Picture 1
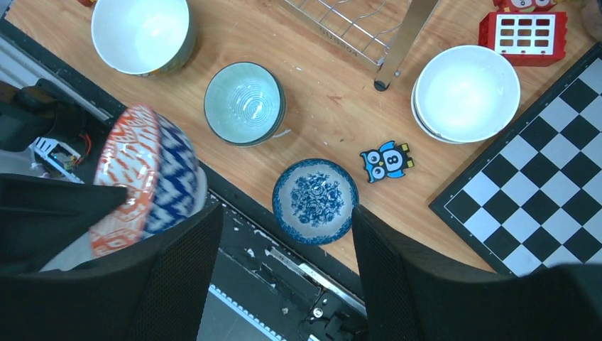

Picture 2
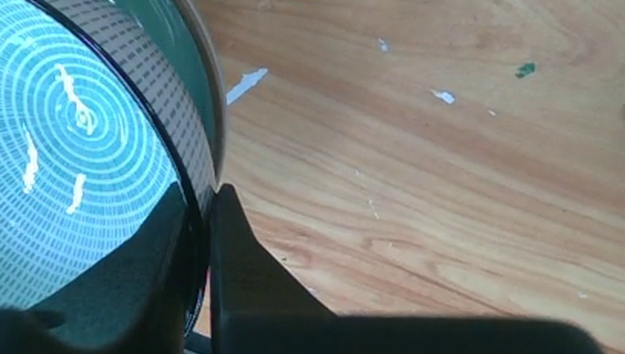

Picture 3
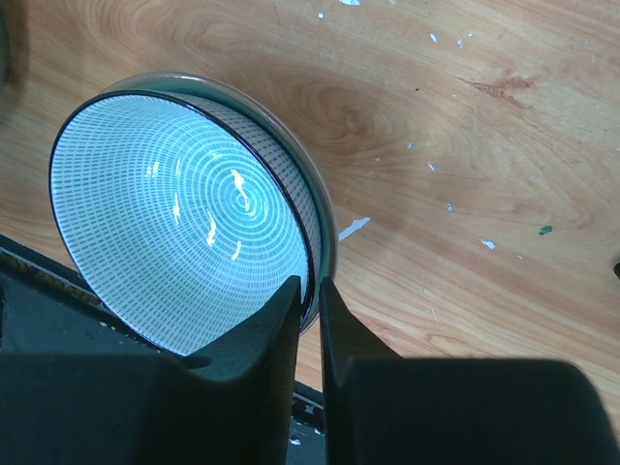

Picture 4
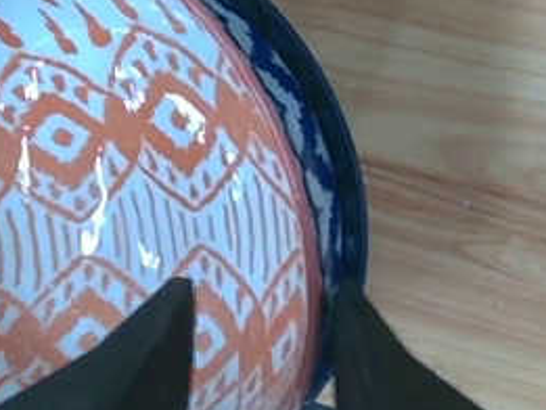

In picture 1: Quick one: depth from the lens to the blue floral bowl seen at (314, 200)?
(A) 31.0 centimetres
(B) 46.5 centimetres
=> B
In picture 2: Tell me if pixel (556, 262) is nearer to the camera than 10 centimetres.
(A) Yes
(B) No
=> B
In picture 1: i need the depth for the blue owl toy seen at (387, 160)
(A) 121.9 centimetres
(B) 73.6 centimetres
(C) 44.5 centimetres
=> C
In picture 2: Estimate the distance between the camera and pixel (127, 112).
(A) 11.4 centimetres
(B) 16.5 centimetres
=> B
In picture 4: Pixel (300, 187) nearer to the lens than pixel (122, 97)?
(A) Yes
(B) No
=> A
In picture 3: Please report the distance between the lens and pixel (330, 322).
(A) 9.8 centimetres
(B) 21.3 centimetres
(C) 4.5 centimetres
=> A
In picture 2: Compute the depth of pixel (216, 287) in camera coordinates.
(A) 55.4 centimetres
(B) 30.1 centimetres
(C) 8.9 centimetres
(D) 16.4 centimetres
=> C
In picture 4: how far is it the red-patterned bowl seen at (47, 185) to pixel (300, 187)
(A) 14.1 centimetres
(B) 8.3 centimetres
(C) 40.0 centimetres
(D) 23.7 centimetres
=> B
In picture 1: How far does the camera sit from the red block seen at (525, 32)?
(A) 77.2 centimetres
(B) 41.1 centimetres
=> B
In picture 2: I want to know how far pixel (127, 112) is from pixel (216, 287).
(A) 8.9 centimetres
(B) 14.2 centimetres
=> A
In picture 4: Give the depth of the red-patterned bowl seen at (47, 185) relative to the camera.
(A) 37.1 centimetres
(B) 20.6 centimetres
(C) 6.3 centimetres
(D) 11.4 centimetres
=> B
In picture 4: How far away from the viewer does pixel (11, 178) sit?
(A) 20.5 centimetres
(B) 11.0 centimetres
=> A
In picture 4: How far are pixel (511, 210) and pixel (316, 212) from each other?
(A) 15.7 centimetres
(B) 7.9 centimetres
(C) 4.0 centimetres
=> B
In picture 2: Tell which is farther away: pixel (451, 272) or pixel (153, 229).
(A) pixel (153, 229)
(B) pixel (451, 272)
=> B
